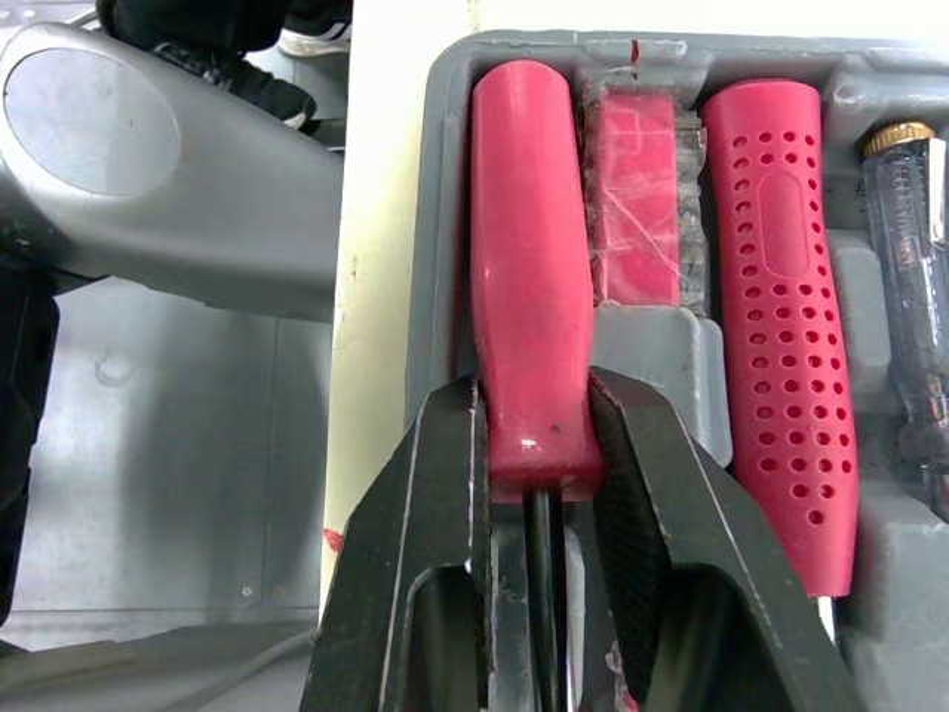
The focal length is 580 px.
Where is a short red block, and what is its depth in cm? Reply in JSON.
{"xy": [641, 165], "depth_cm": 11.3}
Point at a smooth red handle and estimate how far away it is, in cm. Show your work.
Pixel: (534, 284)
Edges: (470, 284), (590, 277)
Span in pixels = √((590 − 470)² + (284 − 277)²) = 120 px
Real span ≈ 2.0 cm
Distance = focal length × real span ÷ span in pixels = 580 × 2.0 ÷ 120 = 9.7 cm
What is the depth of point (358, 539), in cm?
6.1
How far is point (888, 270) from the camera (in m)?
0.113
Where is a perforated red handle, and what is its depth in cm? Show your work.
Pixel: (779, 297)
Edges: (725, 345), (843, 335)
Span in pixels = √((843 − 725)² + (345 − 335)²) = 118 px
Real span ≈ 2.1 cm
Distance = focal length × real span ÷ span in pixels = 580 × 2.1 ÷ 118 = 10.3 cm
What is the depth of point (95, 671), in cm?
20.0
